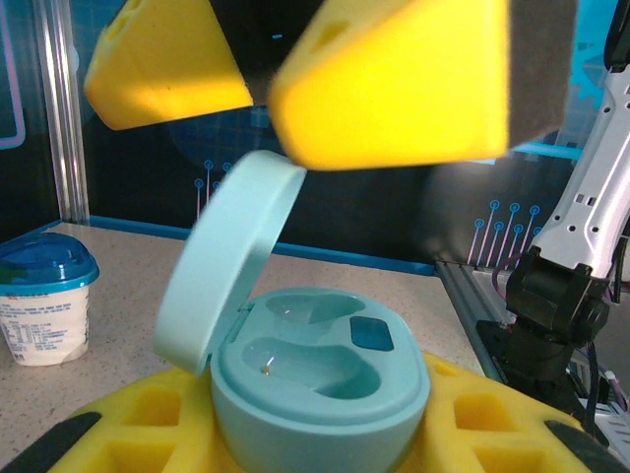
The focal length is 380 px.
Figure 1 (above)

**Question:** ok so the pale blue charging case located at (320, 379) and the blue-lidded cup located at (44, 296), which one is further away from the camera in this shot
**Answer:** I'd go with the blue-lidded cup.

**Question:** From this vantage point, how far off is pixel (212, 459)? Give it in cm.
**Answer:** Roughly 5.8 cm.

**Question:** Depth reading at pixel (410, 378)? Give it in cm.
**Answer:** The camera is 6.4 cm from pixel (410, 378).

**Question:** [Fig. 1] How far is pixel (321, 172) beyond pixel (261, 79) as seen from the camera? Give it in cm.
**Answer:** Roughly 54.8 cm.

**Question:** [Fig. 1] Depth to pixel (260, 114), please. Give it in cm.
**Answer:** It's about 68.4 cm away.

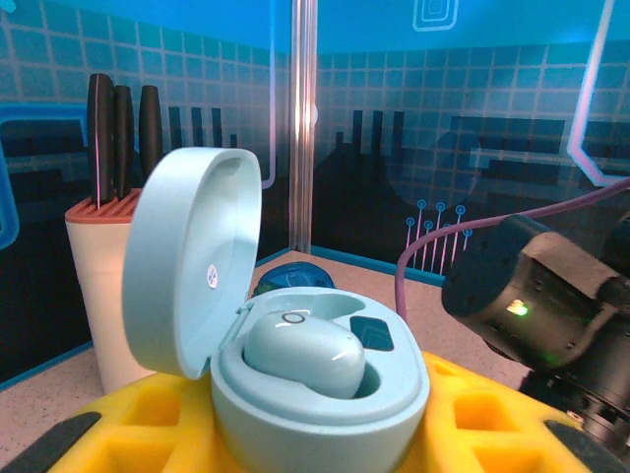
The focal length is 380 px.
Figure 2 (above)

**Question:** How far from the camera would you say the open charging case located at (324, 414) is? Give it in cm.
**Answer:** Its depth is about 5.3 cm.

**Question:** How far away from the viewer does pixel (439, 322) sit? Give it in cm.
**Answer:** About 57.1 cm.

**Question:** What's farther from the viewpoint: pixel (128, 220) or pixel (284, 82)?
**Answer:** My answer is pixel (284, 82).

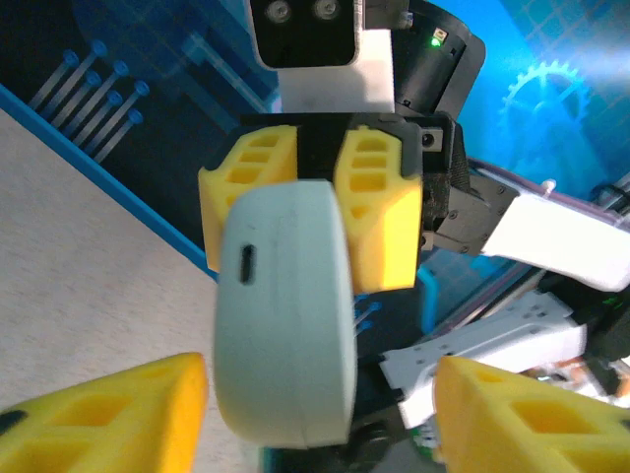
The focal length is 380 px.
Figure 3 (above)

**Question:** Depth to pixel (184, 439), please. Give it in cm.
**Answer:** 7.7 cm.

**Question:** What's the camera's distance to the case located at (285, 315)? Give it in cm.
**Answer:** 6.7 cm.

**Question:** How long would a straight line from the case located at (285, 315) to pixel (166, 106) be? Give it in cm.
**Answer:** About 58.7 cm.

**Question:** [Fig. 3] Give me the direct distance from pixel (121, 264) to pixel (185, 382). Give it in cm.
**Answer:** Straight line: 42.0 cm.

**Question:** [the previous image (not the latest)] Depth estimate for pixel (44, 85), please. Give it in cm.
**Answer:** Depth: 42.7 cm.

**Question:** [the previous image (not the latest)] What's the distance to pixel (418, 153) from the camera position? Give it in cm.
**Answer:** 72.7 cm from the camera.

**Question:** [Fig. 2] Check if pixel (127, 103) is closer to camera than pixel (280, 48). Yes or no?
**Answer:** yes

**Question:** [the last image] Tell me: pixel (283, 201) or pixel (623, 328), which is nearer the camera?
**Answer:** It's pixel (283, 201).

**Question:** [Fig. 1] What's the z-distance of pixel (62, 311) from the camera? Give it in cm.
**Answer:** 35.7 cm or so.

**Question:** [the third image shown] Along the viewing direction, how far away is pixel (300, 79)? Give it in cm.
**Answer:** That's 15.8 cm.

